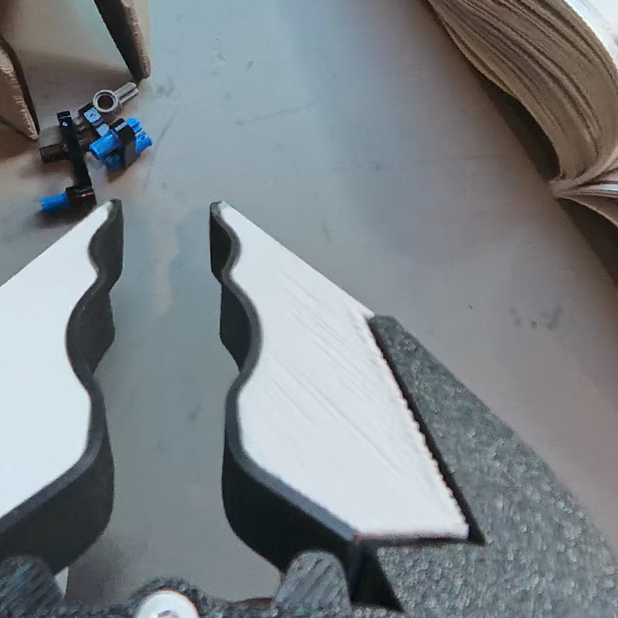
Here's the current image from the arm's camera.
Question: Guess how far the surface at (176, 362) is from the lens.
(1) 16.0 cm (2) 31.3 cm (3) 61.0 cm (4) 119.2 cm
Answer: 1

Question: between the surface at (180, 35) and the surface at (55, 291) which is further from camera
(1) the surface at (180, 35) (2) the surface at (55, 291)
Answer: 1

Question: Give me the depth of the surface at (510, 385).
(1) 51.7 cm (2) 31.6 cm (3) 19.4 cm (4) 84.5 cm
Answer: 3

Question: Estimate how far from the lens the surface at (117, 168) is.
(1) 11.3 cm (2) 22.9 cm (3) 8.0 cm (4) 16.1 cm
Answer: 4

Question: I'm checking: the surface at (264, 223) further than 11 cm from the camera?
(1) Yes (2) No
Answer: 1

